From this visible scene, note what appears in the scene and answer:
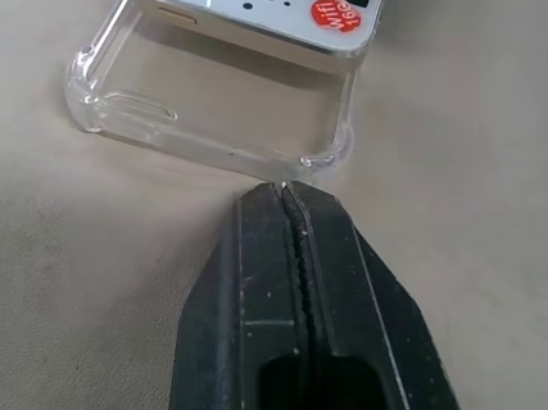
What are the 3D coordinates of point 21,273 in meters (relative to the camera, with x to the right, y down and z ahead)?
(-0.043, 0.012, 0.083)

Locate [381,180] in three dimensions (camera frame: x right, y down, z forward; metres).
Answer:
(0.022, -0.005, 0.106)

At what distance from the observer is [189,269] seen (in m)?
0.095

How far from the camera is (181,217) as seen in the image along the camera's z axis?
99mm

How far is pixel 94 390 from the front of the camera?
0.078 metres

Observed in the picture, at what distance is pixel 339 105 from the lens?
0.375 feet

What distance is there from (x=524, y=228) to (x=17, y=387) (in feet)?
0.322

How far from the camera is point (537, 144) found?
0.394 feet

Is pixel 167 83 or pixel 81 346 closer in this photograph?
pixel 81 346

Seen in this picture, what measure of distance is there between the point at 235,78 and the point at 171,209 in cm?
3.3

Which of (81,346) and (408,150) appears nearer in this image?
(81,346)

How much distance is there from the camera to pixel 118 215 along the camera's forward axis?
0.097 meters

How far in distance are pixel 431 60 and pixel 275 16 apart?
0.147 feet

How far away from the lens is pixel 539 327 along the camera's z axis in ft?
0.317

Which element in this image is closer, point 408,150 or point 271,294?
point 271,294

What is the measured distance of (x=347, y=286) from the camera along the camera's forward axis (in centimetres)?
6.6

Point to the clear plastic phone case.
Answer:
(208, 106)

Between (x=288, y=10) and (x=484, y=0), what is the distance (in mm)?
68
